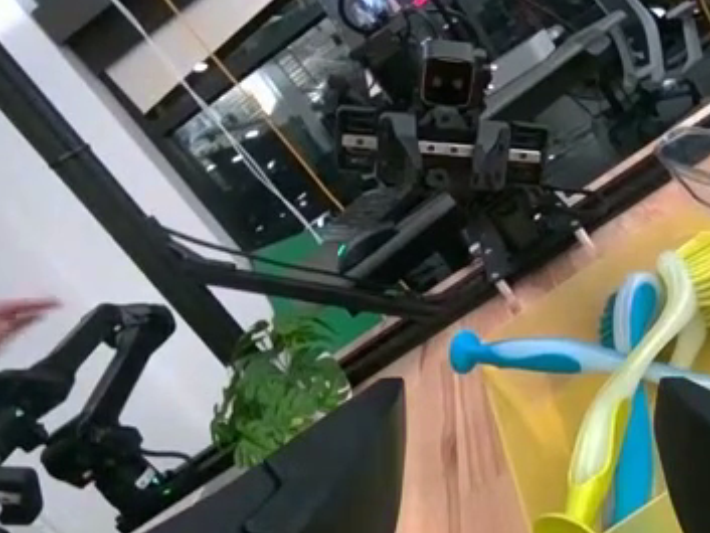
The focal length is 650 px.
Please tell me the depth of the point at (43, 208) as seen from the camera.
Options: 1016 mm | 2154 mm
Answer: 2154 mm
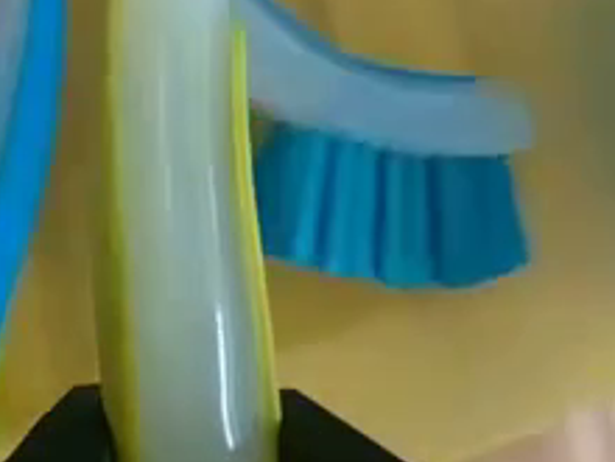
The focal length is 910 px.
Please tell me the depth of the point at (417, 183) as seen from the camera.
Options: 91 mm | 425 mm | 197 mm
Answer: 197 mm
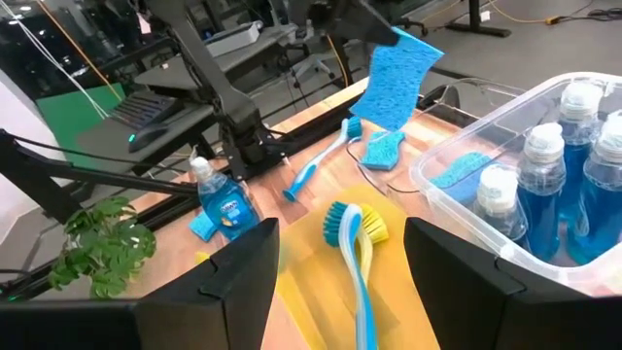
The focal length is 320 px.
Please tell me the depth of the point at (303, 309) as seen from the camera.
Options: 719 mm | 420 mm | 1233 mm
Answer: 420 mm
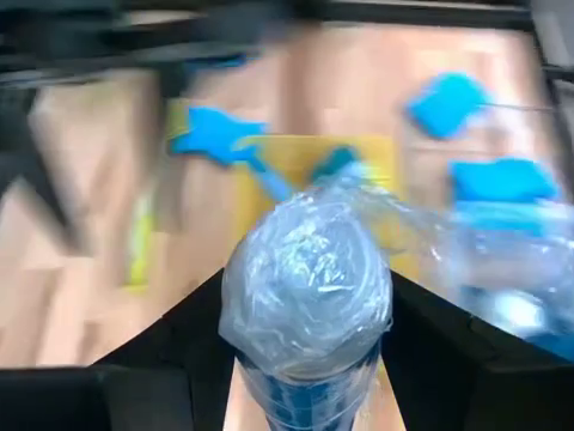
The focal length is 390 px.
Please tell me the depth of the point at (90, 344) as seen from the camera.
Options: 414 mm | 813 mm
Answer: 414 mm
